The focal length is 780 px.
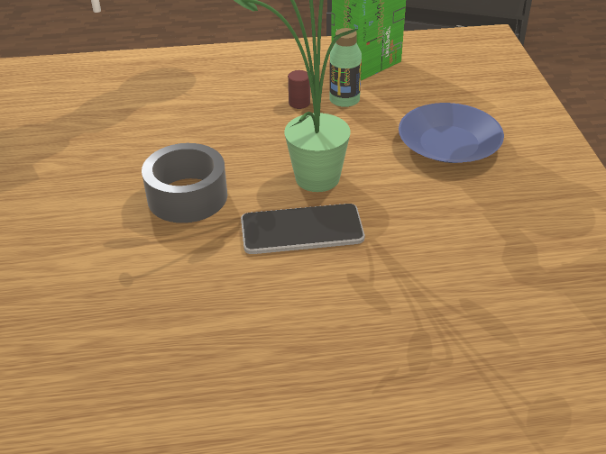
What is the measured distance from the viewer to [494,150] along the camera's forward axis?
1030 mm

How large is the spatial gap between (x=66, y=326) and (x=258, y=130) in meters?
0.412

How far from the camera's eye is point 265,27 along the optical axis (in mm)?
2746

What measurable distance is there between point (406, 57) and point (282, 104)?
239mm

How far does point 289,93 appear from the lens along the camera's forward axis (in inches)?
45.12

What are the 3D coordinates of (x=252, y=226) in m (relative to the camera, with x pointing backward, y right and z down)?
(-0.946, -0.060, -0.001)

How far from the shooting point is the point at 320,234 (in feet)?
3.061

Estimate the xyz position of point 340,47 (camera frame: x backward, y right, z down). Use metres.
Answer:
(-1.103, 0.053, -0.254)

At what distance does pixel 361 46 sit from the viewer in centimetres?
116.8

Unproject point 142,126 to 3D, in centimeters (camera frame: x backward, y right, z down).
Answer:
(-112.4, -22.9, -14.4)

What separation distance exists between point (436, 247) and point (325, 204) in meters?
0.154

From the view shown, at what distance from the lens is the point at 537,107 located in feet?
3.763

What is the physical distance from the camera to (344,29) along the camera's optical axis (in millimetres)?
1110

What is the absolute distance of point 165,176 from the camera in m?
1.011

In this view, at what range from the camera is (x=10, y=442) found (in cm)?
73.5

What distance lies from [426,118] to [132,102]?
438 mm
